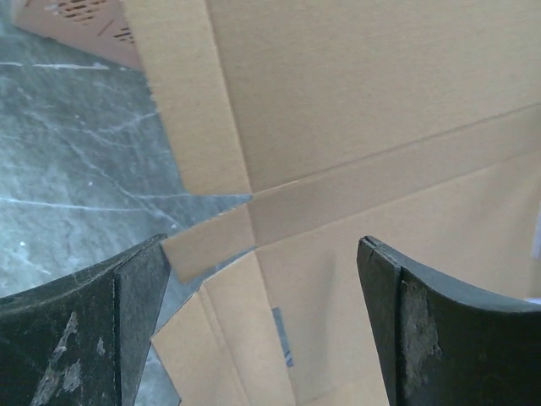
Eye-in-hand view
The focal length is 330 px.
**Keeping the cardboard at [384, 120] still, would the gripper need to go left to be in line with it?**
No

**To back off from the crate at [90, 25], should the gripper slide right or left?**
Right

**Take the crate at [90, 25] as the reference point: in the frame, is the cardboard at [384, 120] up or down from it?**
Down

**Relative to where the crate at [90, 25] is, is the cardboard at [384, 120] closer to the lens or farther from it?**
Closer

